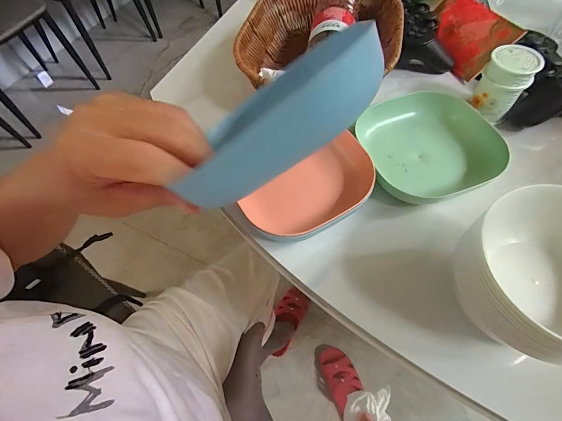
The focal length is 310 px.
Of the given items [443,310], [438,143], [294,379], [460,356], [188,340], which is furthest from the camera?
[294,379]

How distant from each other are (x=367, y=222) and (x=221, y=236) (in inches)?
34.30

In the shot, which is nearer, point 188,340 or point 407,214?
point 407,214

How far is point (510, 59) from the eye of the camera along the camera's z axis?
0.335 meters

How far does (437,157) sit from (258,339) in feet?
1.358

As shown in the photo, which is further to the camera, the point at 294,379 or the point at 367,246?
the point at 294,379

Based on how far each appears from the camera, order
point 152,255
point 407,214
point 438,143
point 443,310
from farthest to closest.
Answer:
point 152,255, point 438,143, point 407,214, point 443,310

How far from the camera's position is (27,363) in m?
0.190

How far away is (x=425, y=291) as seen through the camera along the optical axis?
29.2cm

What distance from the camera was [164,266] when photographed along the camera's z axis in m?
1.127

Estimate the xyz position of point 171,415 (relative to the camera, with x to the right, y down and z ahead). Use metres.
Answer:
(-0.098, 0.183, 0.276)

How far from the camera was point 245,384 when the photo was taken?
49.1 cm

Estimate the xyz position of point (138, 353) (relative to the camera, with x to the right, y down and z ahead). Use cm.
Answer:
(-12.1, 12.1, 26.2)

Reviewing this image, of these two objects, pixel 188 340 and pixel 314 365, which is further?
pixel 314 365

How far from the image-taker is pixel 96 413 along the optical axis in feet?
0.683

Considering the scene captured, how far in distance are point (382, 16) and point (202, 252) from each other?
924mm

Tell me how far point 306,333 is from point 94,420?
2.760 ft

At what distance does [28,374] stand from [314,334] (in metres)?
0.884

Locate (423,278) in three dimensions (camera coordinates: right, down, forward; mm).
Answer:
(136, 65, 294)

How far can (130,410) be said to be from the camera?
22.9 cm

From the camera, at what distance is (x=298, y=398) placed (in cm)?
92.3

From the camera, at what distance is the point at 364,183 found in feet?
1.083

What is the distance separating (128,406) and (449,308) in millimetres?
277
